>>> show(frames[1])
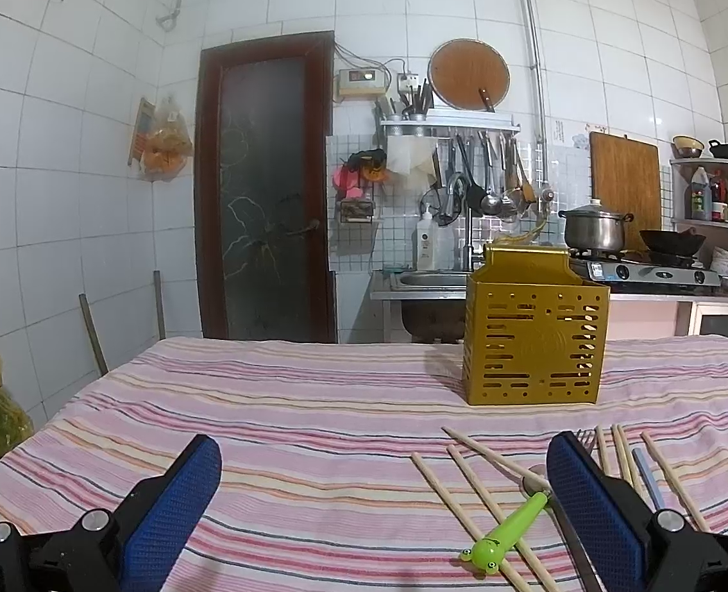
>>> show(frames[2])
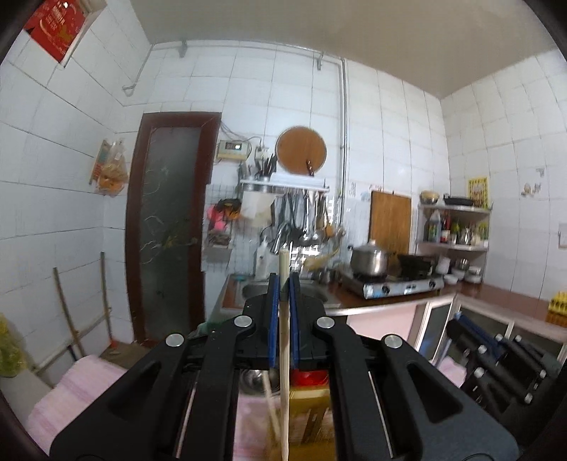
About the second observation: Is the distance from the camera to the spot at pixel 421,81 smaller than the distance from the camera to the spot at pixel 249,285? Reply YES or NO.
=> NO
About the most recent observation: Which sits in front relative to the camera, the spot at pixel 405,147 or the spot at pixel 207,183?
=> the spot at pixel 207,183
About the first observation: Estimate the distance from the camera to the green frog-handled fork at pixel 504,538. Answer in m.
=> about 0.177 meters
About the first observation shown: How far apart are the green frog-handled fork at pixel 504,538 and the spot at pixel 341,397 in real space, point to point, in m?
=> about 0.253 meters
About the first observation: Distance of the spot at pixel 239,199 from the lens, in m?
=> about 1.699 meters
